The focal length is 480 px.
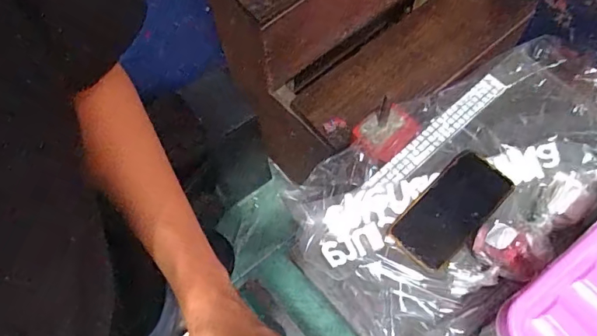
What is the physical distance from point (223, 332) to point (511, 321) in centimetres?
25.1

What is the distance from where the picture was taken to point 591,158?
24.18 inches

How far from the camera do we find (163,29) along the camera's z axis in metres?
1.102

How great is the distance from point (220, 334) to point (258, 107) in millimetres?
852

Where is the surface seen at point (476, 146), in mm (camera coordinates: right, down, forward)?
(238, -29, 642)

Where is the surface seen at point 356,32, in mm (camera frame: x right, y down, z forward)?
(152, -355, 1257)

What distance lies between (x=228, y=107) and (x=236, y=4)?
293 mm

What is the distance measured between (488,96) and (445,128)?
0.265 feet

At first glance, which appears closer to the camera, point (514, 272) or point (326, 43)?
point (514, 272)

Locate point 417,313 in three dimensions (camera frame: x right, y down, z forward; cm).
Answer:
(13.9, 16.9, 55.8)

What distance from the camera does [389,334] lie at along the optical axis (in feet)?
1.801

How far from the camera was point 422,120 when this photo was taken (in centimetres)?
66.9

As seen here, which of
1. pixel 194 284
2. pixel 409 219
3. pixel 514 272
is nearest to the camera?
pixel 194 284

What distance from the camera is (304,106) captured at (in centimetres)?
118.2

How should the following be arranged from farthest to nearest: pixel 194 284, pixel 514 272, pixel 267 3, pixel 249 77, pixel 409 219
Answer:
1. pixel 249 77
2. pixel 267 3
3. pixel 409 219
4. pixel 514 272
5. pixel 194 284

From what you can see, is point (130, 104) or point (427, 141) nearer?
point (130, 104)

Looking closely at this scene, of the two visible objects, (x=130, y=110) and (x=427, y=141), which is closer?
(x=130, y=110)

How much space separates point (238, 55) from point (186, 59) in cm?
12.7

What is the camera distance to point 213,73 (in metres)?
1.168

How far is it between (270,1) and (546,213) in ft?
2.158

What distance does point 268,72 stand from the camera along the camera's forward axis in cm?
111.8

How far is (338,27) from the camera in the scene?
46.20 inches

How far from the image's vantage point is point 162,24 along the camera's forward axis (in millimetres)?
1095
